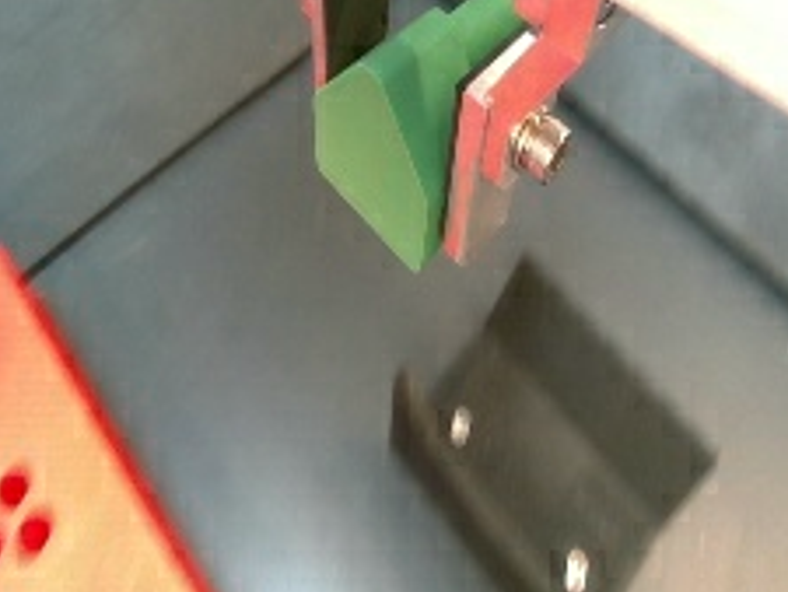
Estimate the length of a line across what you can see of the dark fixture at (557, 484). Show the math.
Real span ≈ 10.8 cm
Edges: (481, 556), (655, 393)
Span in the image = √((655 - 481)² + (556 - 393)²) = 238 px
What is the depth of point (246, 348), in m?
0.321
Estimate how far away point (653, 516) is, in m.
0.276
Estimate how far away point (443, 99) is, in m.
0.136
